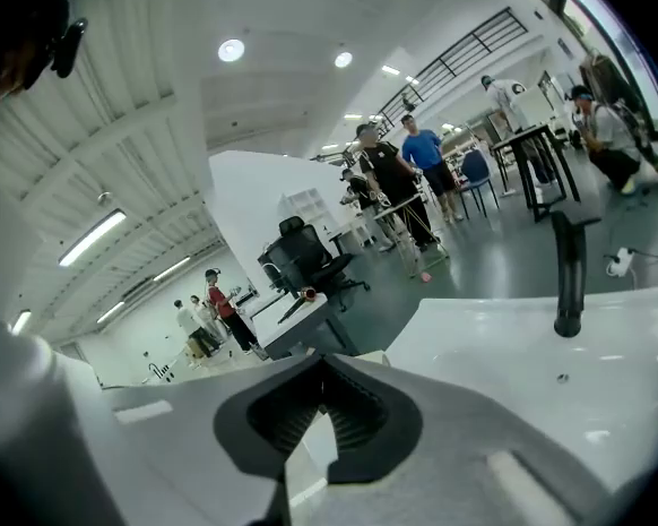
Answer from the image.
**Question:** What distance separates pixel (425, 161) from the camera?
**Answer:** 1.93 metres

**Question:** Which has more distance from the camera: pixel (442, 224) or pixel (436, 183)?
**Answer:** Pixel (442, 224)

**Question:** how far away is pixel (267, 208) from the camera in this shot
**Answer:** 2.96 metres

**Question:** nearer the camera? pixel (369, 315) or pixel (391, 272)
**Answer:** Pixel (369, 315)

